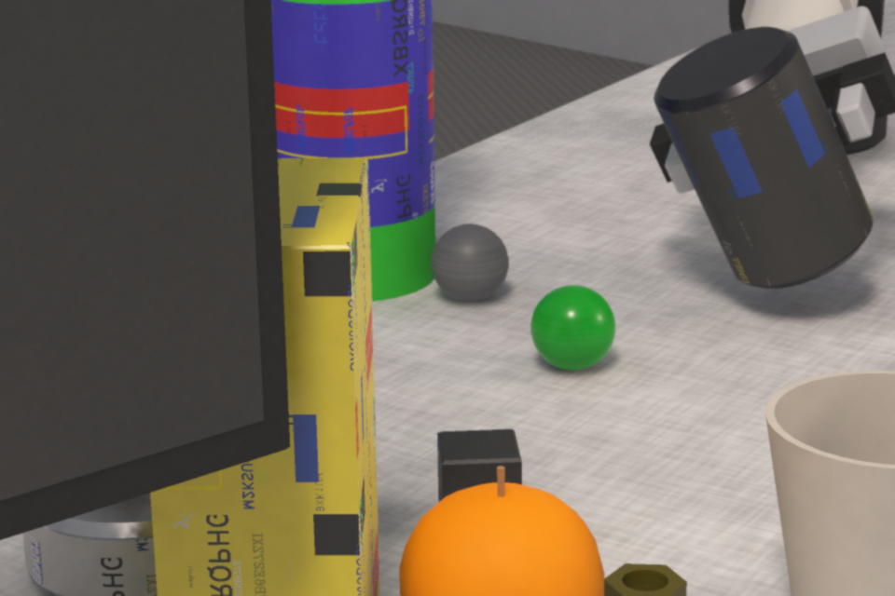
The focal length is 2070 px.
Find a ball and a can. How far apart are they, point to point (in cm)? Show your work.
Ball: at (470, 263), depth ≈ 104.0 cm
Can: at (764, 157), depth ≈ 97.5 cm
Gap in the image plane ≈ 14.6 cm
Depth gap = 104.0 − 97.5 = 6.5 cm
Total distance = √(gap in the image plane² + depth gap²) = √(14.6² + 6.5²) = 16.0 cm
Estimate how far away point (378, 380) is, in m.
0.96
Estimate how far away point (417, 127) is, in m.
1.05
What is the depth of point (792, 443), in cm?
69.3
